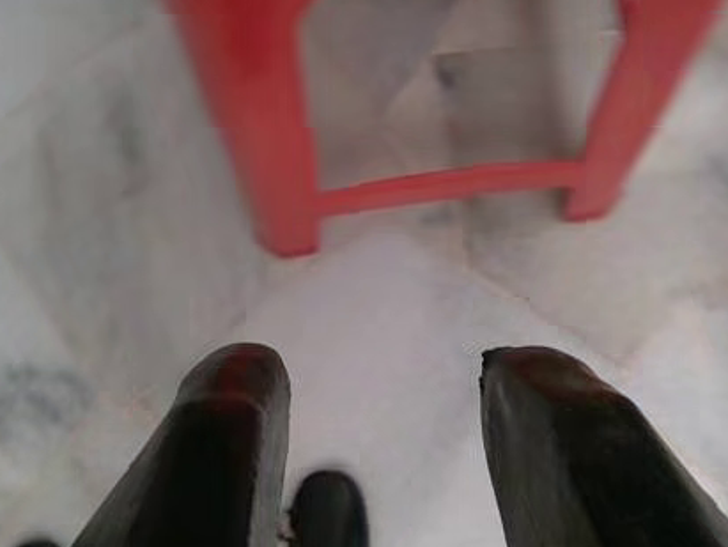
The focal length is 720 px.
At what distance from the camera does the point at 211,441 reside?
2.73 inches

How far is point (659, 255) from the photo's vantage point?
2.185 feet

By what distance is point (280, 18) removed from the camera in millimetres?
331

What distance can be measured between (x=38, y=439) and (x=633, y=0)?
611mm

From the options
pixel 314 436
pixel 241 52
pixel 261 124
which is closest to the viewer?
pixel 241 52

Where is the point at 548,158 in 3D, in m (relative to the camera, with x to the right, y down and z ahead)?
(0.172, -0.107, 0.685)

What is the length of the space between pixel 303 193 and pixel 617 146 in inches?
9.13

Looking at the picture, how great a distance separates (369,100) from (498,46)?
5.28 inches

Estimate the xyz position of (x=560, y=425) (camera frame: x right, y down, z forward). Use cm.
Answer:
(2.0, 1.5, 7.2)

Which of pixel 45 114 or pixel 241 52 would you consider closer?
pixel 241 52

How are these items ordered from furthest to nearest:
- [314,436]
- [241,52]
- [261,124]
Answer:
1. [314,436]
2. [261,124]
3. [241,52]

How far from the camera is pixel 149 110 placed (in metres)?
0.72

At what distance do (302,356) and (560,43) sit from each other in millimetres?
387

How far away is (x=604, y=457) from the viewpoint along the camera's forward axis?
6.7 cm

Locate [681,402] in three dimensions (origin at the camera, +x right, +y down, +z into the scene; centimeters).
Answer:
(28.7, 11.8, 64.7)

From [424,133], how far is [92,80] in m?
0.34

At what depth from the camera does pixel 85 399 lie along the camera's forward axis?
26.45 inches

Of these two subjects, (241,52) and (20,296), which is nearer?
(241,52)

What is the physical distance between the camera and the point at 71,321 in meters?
0.69

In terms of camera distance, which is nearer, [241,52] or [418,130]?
[241,52]

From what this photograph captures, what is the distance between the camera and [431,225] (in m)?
0.68

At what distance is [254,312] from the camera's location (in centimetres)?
67.5

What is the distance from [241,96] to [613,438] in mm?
354
